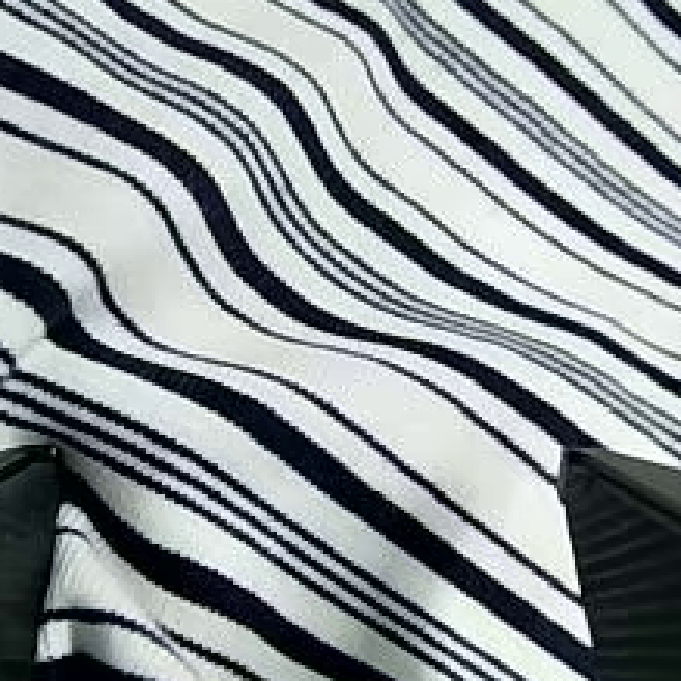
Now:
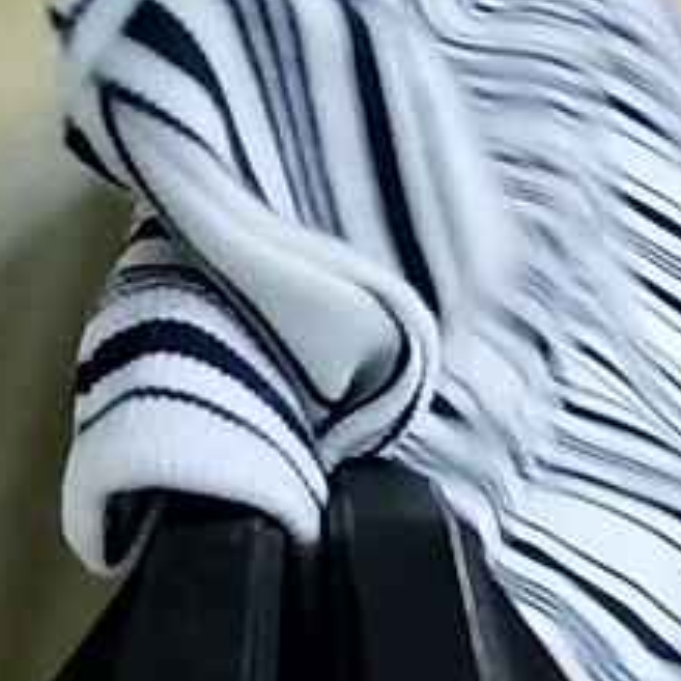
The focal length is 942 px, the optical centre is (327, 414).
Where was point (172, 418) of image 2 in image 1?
moved
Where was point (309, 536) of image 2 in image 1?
moved
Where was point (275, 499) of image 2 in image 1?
moved
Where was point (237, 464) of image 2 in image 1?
moved
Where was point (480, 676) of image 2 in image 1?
on the gripper
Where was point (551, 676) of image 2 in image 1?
on the gripper
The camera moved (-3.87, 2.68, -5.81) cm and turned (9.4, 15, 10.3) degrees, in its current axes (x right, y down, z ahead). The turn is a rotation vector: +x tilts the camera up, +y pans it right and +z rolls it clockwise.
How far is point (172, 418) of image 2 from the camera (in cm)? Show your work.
Same point in image 1: it moved, so can't triangulate
Depth by eye ≈ 7.8 cm
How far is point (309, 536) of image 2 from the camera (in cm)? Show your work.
Same point in image 1: it moved, so can't triangulate
Depth by eye ≈ 7.7 cm
